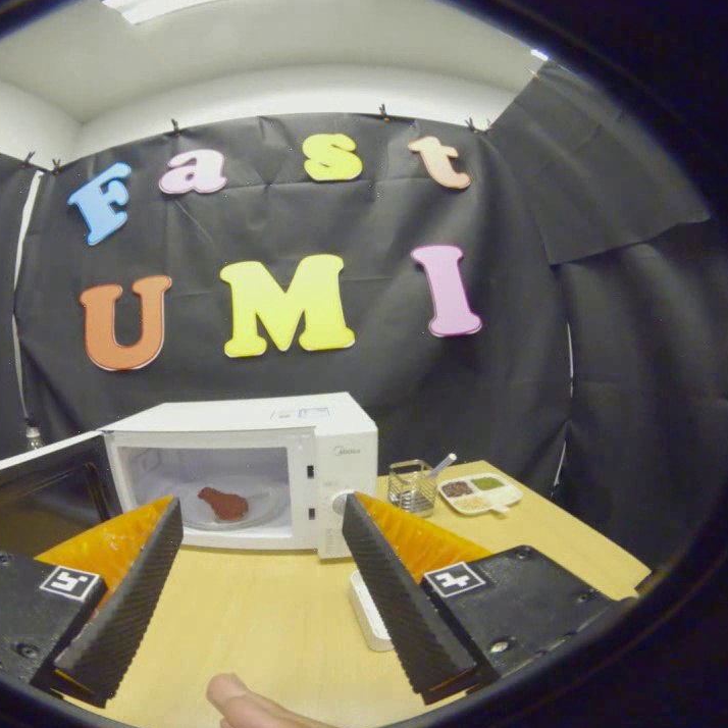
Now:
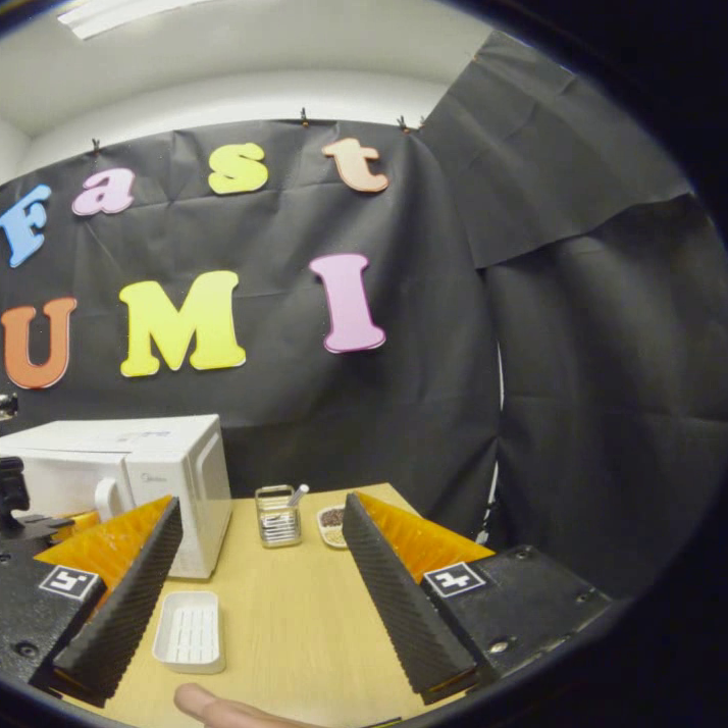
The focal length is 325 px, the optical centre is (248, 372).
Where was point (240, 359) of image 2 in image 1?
[349, 340]
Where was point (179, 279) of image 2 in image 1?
[284, 261]
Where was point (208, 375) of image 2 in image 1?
[317, 356]
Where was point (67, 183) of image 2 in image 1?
[148, 162]
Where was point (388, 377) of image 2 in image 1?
[481, 361]
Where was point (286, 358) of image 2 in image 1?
[392, 340]
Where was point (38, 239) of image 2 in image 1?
[120, 216]
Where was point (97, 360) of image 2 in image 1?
[196, 340]
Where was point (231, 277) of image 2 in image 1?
[337, 261]
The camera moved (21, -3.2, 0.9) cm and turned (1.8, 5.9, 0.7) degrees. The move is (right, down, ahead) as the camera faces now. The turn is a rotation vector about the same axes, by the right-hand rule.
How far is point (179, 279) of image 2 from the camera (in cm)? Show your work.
In image 1: (284, 261)
Lens distortion: too large to triangulate
Depth by eye ≈ 89.5 cm
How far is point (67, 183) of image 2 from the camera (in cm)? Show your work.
In image 1: (148, 162)
Lens distortion: too large to triangulate
Depth by eye ≈ 88.1 cm
